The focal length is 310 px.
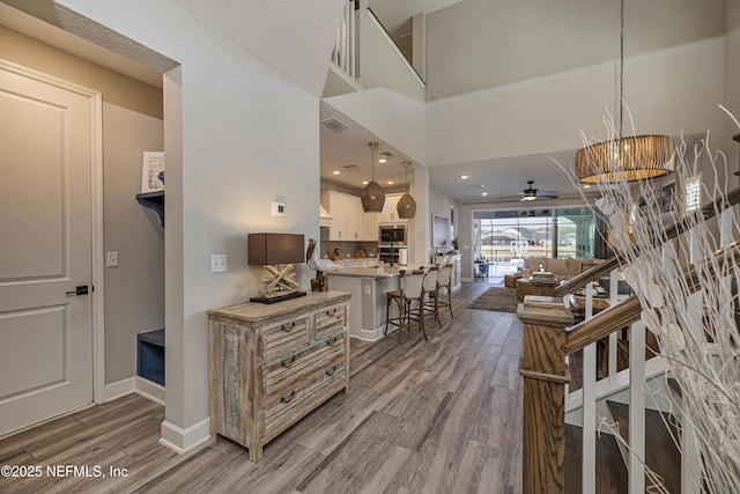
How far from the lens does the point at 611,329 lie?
0.94 metres

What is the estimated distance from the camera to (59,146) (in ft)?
7.65

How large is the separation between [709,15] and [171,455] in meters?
7.21

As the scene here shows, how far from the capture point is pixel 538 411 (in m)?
1.05

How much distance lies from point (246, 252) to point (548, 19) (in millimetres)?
5678

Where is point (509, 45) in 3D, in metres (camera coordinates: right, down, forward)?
(2.22, -3.21, 4.91)

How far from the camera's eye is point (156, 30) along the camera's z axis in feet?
5.92

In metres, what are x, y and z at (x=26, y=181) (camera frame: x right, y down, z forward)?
(-2.44, -0.47, 2.19)

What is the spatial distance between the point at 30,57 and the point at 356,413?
11.5ft

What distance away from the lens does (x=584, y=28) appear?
4.52m

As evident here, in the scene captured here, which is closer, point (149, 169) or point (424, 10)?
point (149, 169)

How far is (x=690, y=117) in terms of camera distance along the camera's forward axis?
3.94 metres

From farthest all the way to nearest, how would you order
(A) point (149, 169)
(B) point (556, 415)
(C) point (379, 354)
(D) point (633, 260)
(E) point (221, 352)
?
(C) point (379, 354) → (A) point (149, 169) → (E) point (221, 352) → (B) point (556, 415) → (D) point (633, 260)

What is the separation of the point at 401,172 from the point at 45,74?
16.3 feet

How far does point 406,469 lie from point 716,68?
5.76 m

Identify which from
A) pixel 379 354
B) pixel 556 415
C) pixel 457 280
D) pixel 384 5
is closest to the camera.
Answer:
pixel 556 415

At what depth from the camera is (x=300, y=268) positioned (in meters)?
2.83

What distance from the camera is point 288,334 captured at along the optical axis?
2072 mm

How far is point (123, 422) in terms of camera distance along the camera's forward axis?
225cm

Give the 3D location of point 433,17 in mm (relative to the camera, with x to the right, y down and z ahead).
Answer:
(1144, -4156, 5586)

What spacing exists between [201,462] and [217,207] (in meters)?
1.60

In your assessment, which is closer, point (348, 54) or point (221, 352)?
point (221, 352)

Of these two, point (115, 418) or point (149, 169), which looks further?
point (149, 169)
